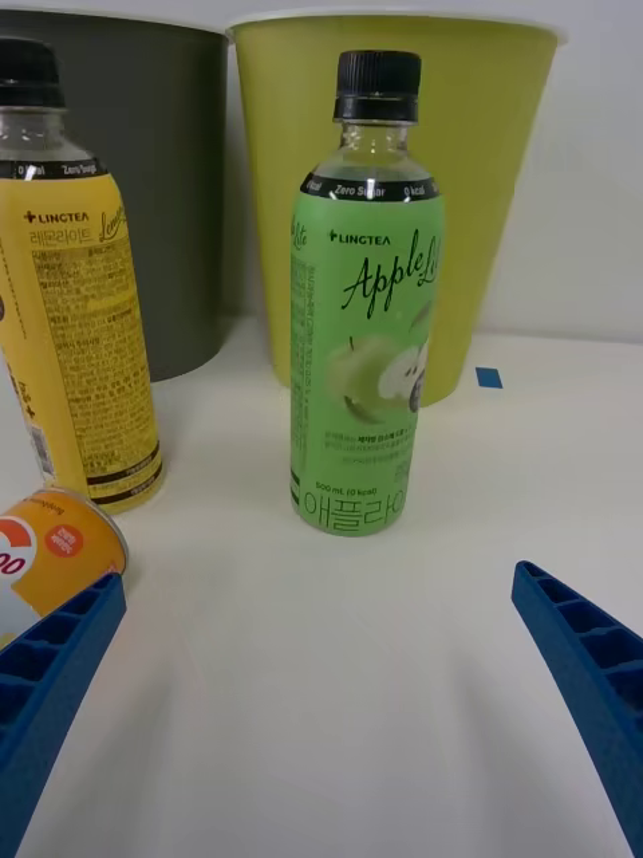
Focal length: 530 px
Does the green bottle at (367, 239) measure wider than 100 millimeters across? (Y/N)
N
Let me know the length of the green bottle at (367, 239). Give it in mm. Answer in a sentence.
Physically, the green bottle at (367, 239) is about 203 millimeters in length.
